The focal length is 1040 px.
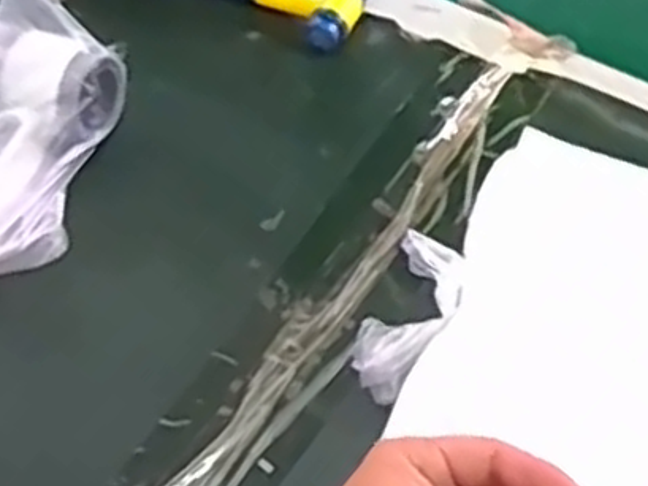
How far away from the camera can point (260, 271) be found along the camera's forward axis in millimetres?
608

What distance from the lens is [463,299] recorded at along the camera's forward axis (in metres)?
0.529

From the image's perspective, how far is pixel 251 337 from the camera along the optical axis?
581mm

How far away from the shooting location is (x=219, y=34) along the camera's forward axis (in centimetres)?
71.6

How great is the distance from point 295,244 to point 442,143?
0.114 metres

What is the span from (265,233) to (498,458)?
265 millimetres

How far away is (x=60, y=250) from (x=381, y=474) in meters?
0.299

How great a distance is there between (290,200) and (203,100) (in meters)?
0.101

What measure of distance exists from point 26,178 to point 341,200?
18.1 cm

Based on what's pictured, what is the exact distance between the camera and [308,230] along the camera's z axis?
2.051 ft

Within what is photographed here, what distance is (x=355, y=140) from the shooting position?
2.184 feet

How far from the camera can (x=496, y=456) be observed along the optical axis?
395 millimetres

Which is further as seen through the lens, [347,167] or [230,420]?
[347,167]

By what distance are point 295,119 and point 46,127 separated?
15.2 centimetres

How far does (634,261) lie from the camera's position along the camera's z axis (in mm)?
535

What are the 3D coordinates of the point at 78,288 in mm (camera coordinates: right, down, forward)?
(-142, 28, 621)

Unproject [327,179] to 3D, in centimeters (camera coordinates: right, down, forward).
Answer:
(0.3, -3.8, 65.0)

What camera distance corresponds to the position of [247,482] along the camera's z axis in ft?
1.739

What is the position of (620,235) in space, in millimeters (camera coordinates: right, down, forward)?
(155, -4, 540)
